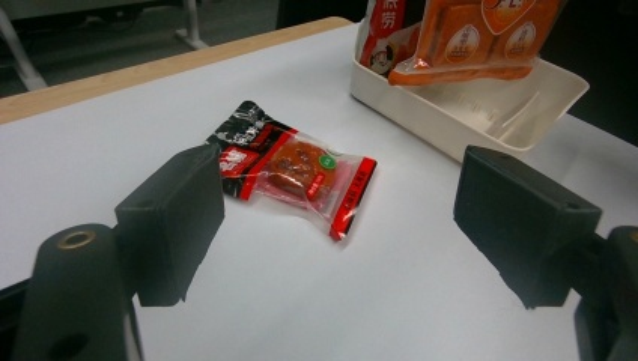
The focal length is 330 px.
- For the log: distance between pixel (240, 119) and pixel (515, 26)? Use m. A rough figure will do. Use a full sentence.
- Measured in 3D, the distance from pixel (240, 119) to pixel (515, 26) is 0.30 m.
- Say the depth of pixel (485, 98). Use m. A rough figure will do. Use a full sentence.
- In camera coordinates, pixel (485, 98) has a depth of 0.43 m.
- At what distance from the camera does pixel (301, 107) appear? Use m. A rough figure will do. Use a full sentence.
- The z-distance from the camera to pixel (301, 107) is 0.39 m.
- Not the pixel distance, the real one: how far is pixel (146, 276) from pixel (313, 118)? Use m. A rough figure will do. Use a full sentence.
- A string stretched from pixel (146, 276) to pixel (313, 118) would measure 0.33 m.
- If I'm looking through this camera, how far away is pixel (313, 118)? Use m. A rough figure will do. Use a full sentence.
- The camera's distance to pixel (313, 118) comes out to 0.38 m.
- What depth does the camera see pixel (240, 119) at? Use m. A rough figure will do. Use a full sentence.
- The picture puts pixel (240, 119) at a depth of 0.34 m.
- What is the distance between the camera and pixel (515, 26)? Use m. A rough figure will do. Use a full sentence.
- The range from the camera to pixel (515, 26) is 0.33 m.
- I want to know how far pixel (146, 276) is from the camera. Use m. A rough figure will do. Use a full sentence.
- In this image, the depth of pixel (146, 276) is roughly 0.07 m.
